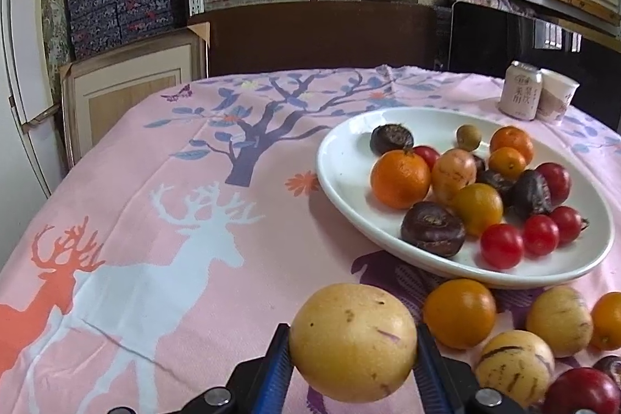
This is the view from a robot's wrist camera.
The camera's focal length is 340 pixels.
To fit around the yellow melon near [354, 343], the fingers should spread 42 millimeters.
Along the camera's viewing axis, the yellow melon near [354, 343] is 97 millimeters out.
